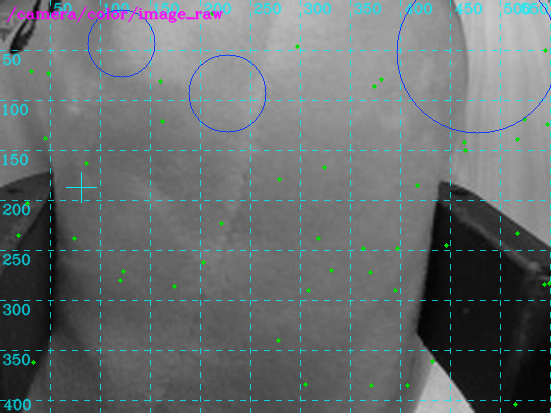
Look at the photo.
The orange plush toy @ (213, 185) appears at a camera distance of 2.6 inches.
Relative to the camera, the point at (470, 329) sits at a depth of 3.1 inches.
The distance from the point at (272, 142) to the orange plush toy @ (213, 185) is 0.3 inches.
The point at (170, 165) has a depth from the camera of 2.6 inches.
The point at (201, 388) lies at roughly 2.7 inches from the camera.
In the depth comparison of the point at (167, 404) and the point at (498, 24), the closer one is the point at (167, 404).
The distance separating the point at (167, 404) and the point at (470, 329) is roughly 1.6 inches.
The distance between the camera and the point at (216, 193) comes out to 2.6 inches.
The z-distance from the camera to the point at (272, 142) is 2.6 inches.
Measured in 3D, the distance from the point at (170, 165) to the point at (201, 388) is 1.1 inches.
